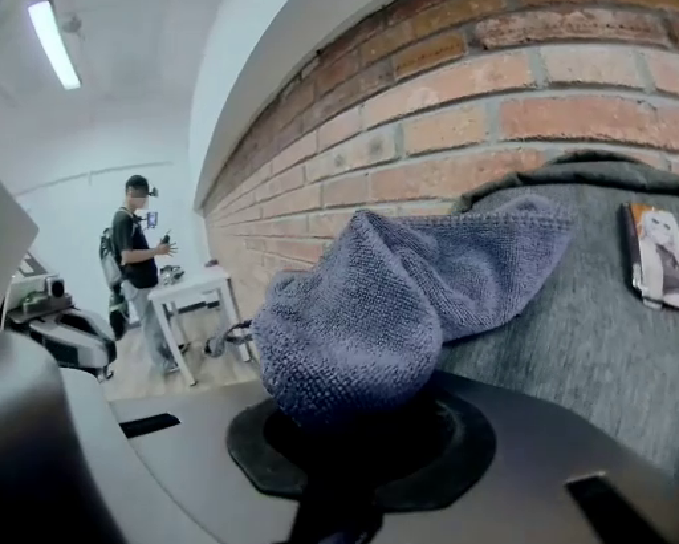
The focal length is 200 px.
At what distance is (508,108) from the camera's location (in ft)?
0.402

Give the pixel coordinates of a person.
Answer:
(137,259)

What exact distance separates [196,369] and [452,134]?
2122 millimetres

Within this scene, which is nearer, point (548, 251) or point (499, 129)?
point (548, 251)

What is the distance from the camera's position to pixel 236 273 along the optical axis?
121.7cm

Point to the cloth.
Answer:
(370,311)

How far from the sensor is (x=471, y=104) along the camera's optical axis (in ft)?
0.489

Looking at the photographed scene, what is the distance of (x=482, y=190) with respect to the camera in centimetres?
12.3

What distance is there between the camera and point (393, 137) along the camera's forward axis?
23.5cm

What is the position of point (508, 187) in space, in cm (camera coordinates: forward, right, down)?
(11.3, 12.7, -6.4)

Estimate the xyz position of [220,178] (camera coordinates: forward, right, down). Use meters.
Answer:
(1.139, -0.772, -0.585)

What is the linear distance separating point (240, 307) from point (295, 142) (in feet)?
4.214

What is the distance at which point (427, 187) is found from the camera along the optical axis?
0.219 meters

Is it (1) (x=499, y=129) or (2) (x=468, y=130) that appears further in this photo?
(2) (x=468, y=130)

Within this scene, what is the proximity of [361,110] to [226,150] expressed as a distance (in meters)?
0.741

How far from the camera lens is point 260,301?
0.898m

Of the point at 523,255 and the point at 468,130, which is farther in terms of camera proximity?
the point at 468,130

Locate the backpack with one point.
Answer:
(619, 352)

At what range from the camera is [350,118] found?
0.281 metres

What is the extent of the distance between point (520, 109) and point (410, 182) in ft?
0.503
